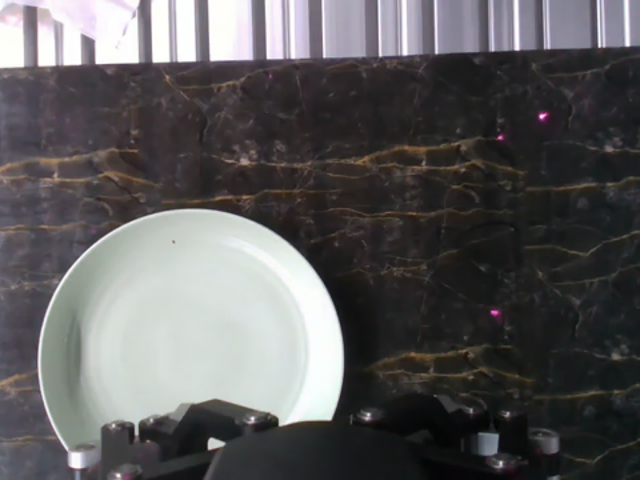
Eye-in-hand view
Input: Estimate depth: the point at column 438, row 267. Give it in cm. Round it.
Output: 43 centimetres
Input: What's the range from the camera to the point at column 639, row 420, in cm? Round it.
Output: 43 centimetres
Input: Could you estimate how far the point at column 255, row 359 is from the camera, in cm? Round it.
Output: 43 centimetres
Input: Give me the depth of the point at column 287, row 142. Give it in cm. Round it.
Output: 43 centimetres
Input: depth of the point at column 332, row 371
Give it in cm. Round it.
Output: 41 centimetres
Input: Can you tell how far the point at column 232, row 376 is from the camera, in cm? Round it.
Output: 43 centimetres
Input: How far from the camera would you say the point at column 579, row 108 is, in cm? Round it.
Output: 43 centimetres
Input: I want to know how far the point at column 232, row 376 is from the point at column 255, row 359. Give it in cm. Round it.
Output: 2 centimetres
